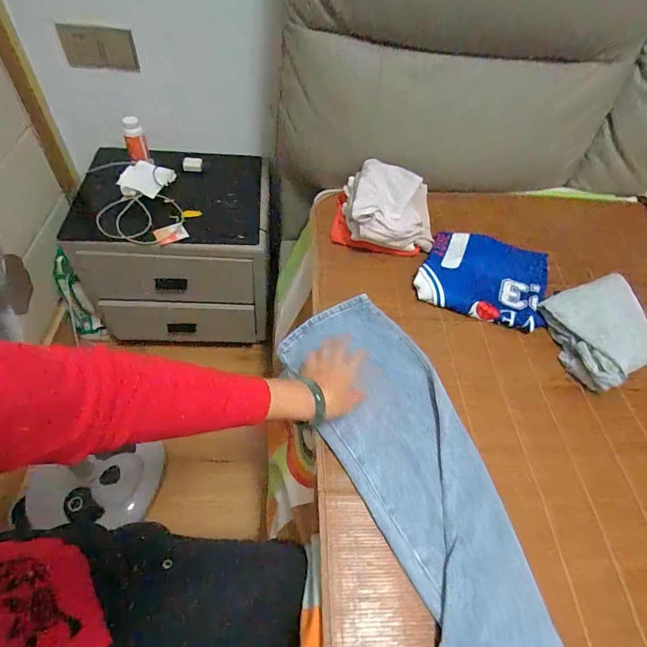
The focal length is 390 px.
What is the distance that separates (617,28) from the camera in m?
0.790

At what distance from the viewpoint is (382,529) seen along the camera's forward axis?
49.5 cm

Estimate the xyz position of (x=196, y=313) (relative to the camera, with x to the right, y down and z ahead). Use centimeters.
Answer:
(-35.6, -2.8, 110.0)

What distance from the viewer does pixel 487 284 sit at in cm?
75.1

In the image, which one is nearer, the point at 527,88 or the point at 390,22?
the point at 390,22

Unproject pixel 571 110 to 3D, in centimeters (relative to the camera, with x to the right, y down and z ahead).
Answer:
(58.2, -49.9, 92.4)

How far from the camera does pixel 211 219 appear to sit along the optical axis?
1.009 m

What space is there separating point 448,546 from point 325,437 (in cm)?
20.0

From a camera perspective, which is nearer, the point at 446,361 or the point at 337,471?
the point at 337,471

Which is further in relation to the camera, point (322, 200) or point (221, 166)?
point (221, 166)

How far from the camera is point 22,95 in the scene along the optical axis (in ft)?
3.413

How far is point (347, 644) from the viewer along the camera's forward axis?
1.418 feet

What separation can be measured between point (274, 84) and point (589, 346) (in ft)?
2.837

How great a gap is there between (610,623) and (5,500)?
1097 millimetres

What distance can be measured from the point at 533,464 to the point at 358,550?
29.1 centimetres

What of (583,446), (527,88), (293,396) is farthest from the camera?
(527,88)

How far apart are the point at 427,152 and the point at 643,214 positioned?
0.554 m

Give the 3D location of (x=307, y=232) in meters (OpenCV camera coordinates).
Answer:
(-0.040, -0.225, 0.969)

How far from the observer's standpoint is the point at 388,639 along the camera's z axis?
435 mm

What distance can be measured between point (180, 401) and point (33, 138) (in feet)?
3.894

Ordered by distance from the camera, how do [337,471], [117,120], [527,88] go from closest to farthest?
[337,471] → [527,88] → [117,120]

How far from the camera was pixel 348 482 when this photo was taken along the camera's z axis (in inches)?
20.63

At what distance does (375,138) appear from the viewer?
1073mm
